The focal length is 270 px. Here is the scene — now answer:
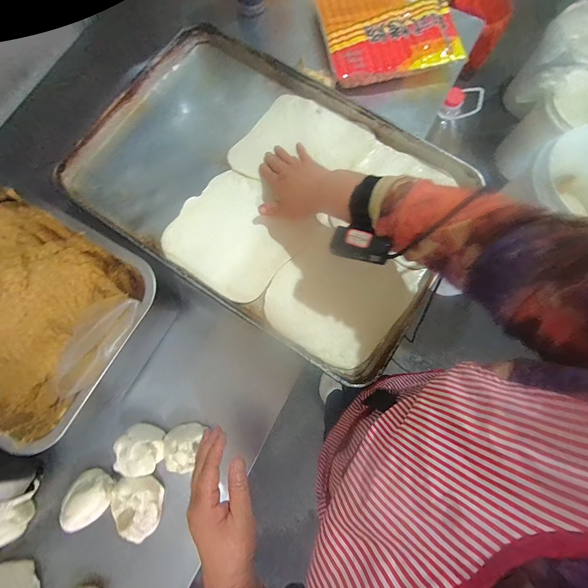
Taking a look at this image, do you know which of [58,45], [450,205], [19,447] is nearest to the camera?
[450,205]

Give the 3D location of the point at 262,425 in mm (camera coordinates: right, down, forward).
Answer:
(-61, 256, 535)

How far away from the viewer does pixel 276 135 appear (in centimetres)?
48.8

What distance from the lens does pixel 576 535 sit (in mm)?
135

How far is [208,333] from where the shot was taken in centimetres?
52.9

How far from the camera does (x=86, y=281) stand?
41.1 centimetres

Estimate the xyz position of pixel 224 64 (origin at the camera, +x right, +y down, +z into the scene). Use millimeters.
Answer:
(-129, -423, 508)

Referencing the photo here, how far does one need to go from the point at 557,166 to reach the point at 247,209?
93.0 cm

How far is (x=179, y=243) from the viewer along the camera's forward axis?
44.1 centimetres

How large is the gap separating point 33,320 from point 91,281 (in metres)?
0.089

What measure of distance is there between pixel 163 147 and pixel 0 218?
26.6 cm

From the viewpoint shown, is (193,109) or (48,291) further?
(193,109)

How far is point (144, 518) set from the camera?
410 millimetres

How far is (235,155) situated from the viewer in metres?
0.476

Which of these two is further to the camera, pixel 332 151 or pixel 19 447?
pixel 332 151

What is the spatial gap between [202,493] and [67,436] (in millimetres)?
362

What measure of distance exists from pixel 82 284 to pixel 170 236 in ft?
0.475

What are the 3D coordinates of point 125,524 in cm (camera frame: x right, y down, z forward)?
(-24.7, 33.8, 40.2)

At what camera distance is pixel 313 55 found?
1.902 ft

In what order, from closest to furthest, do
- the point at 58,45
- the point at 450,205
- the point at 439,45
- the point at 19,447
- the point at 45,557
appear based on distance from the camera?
the point at 450,205
the point at 19,447
the point at 45,557
the point at 439,45
the point at 58,45

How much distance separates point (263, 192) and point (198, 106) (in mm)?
216

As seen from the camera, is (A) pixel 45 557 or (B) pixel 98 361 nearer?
(B) pixel 98 361

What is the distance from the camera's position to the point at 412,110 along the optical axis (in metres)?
0.576
